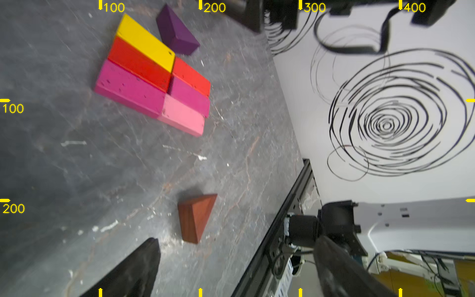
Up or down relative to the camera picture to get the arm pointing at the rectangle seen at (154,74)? Up, as the camera sees it.
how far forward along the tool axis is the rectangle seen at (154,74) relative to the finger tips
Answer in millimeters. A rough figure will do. 146 millimeters in the pointing direction.
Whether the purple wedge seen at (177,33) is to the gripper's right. no
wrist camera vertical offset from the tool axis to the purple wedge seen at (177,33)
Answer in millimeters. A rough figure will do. Looks like 116 millimeters up.
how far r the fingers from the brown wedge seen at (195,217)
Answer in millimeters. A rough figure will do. The gap is 101 millimeters.
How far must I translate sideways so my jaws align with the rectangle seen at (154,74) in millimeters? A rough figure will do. 94 millimeters left.
